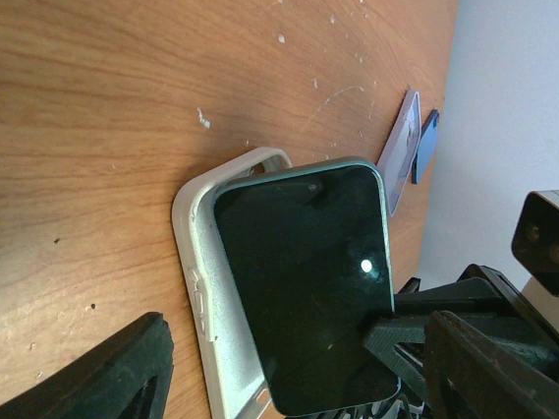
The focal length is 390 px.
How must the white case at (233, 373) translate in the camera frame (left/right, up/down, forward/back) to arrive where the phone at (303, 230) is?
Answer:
3.7 cm to the right, 8.2 cm up, 4.7 cm back
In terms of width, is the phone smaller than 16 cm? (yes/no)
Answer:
yes
